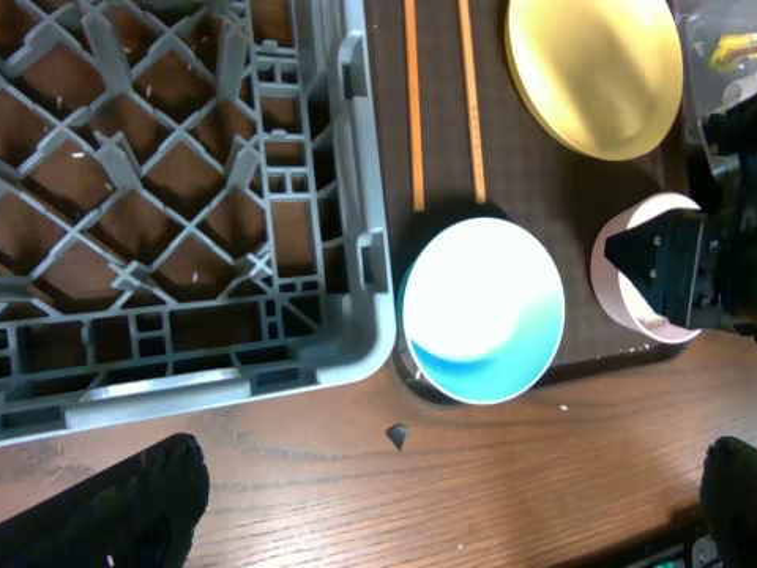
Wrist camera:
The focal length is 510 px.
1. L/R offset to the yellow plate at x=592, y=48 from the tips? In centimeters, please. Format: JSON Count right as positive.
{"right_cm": 12.3}
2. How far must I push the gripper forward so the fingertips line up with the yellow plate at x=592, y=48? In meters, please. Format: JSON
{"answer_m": 0.406}
